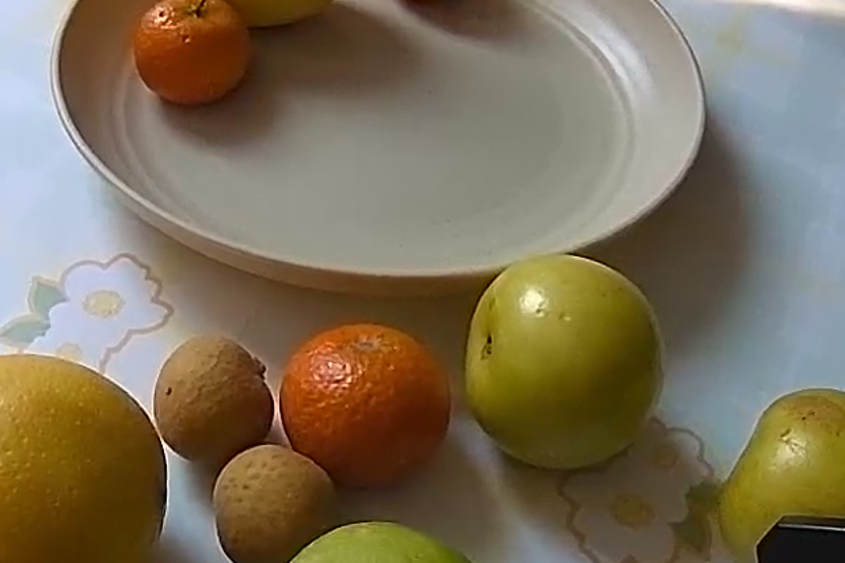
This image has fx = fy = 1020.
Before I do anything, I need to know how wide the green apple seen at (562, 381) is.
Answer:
Approx. 1.7 inches
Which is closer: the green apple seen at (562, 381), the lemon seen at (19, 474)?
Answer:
The lemon
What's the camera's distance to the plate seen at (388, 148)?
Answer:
Approx. 11.6 inches
